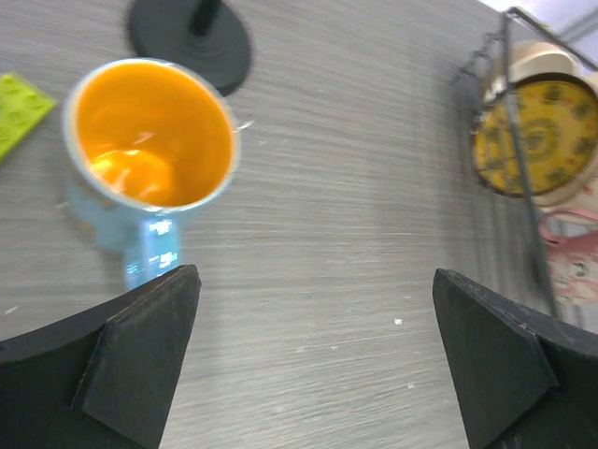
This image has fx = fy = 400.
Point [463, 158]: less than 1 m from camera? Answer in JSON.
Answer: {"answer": true}
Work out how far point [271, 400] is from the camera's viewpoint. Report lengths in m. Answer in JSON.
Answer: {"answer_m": 0.317}
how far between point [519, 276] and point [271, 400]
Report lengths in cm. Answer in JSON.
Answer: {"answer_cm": 37.8}
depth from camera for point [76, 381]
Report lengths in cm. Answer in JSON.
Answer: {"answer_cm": 7.8}
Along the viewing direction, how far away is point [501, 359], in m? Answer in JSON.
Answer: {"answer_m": 0.090}
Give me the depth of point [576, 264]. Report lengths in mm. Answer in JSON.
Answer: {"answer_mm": 466}
